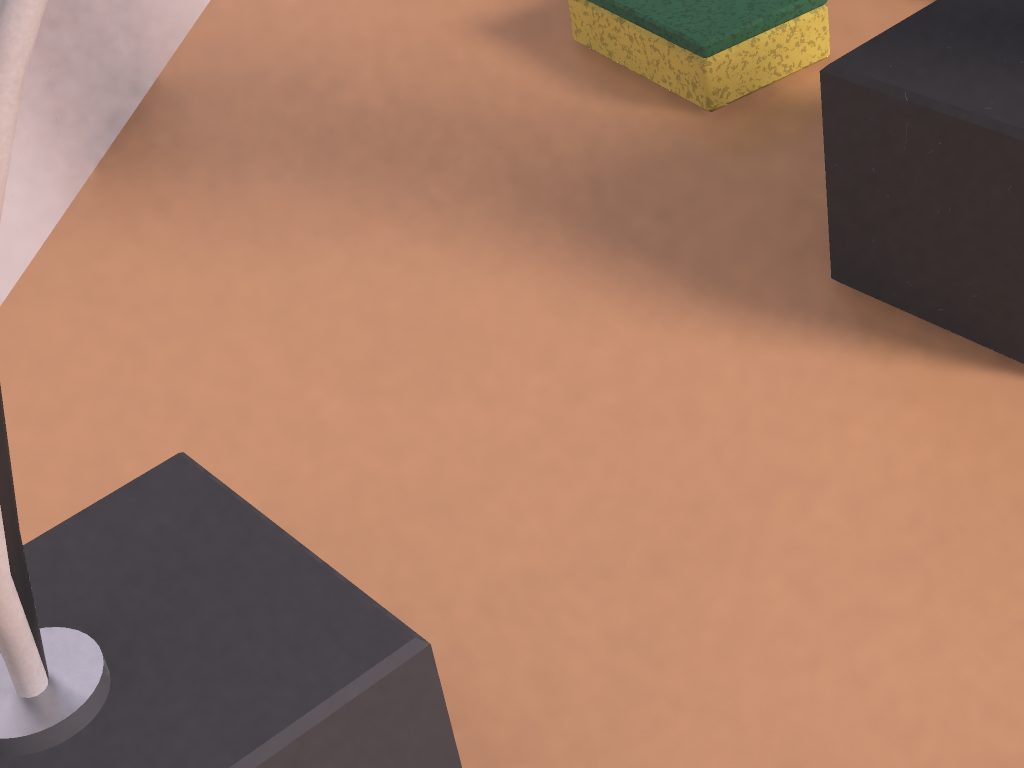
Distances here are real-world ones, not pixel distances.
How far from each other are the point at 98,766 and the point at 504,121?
1.237ft

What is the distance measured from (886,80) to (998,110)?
1.39 inches

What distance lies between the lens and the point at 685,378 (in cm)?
52.3

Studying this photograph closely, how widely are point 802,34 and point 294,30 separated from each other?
0.23m

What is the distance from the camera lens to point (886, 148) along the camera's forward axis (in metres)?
0.50

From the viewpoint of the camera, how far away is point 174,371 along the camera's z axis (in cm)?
56.7

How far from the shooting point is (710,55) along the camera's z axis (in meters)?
0.63

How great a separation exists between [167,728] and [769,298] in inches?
10.54

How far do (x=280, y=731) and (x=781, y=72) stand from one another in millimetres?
391

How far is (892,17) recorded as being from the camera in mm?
685

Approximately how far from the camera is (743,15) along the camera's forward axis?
642mm

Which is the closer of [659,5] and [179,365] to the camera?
[179,365]

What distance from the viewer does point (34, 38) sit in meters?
0.26

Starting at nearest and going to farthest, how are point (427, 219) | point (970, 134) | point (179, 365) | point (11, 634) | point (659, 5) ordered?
1. point (11, 634)
2. point (970, 134)
3. point (179, 365)
4. point (427, 219)
5. point (659, 5)

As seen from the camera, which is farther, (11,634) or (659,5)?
(659,5)

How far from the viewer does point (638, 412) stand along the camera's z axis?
513 millimetres

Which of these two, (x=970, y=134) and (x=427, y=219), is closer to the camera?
(x=970, y=134)

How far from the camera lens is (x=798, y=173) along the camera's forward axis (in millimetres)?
604

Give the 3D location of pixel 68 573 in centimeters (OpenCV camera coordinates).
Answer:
(-9.6, 4.1, 38.6)

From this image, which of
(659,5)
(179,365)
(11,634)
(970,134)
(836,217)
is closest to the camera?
(11,634)

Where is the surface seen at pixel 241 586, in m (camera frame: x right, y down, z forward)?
(-0.057, 0.042, 0.374)

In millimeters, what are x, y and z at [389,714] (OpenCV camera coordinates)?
(-24, 66, 354)

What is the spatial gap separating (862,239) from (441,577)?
0.541 feet
